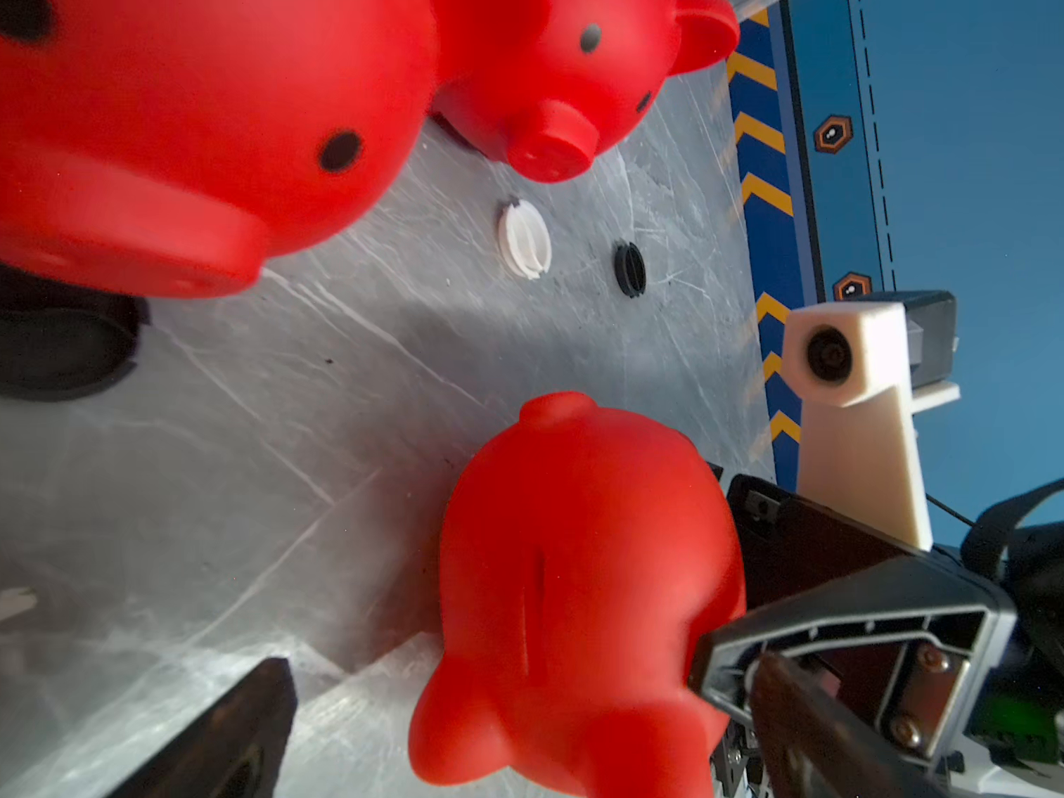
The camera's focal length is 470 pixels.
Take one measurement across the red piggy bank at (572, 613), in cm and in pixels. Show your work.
Actual size ≈ 7.8 cm
Opposite edges: (440, 592), (700, 635)
Size in pixels = √((700 - 440)² + (635 - 592)²) = 264 px
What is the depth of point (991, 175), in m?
0.551
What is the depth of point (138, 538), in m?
0.113
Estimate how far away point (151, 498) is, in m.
0.116
